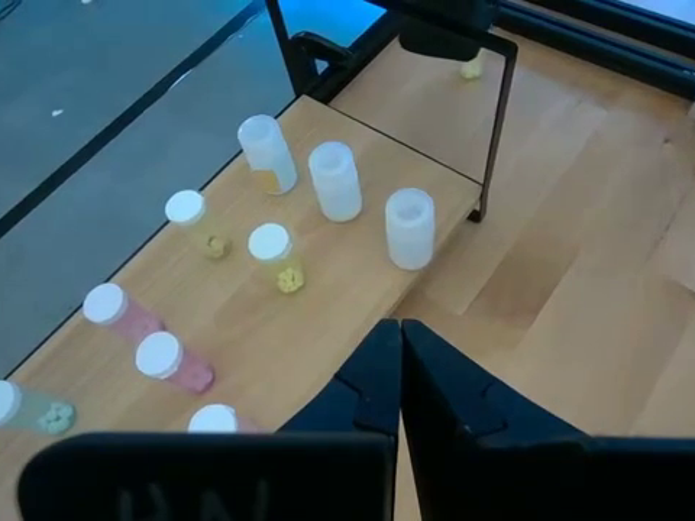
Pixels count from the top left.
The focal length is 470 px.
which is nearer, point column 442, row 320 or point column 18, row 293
point column 442, row 320
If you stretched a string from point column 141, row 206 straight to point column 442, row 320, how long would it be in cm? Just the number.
144
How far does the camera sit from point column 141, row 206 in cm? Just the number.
157
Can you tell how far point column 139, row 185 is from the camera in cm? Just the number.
161
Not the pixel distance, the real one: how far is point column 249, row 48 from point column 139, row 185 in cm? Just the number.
73
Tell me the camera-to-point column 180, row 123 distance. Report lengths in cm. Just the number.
173
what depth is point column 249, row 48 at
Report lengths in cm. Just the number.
188
